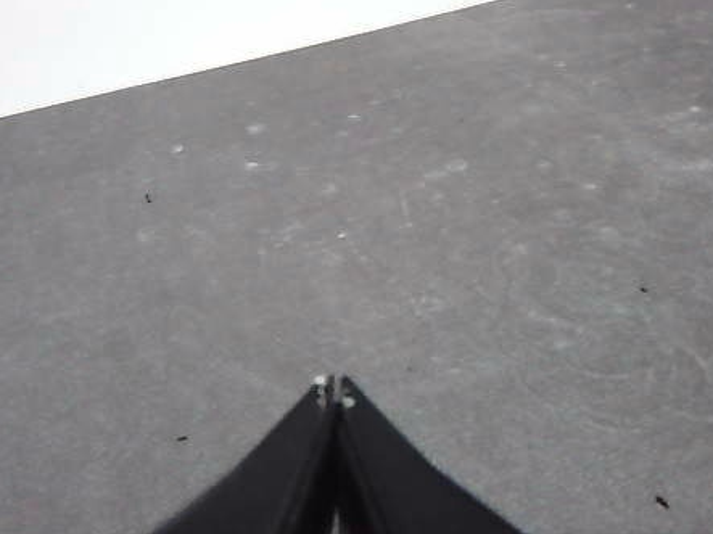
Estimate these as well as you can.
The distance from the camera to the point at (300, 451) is 10.1 centimeters.
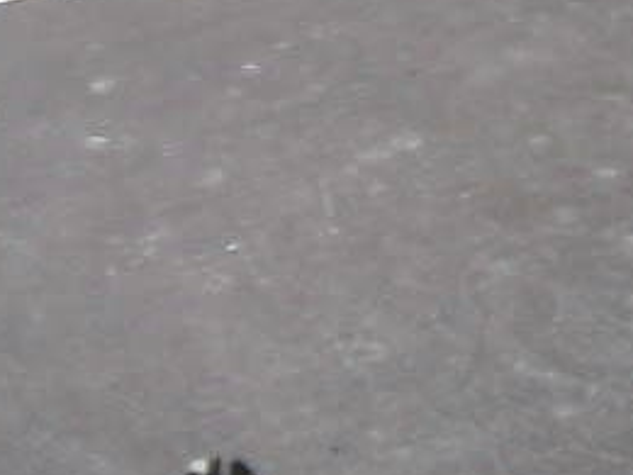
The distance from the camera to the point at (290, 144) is 50.7 centimeters.
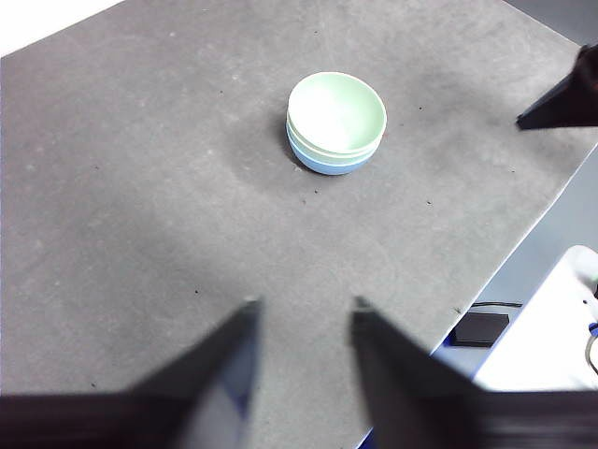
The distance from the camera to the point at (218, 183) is 61.5 centimeters.
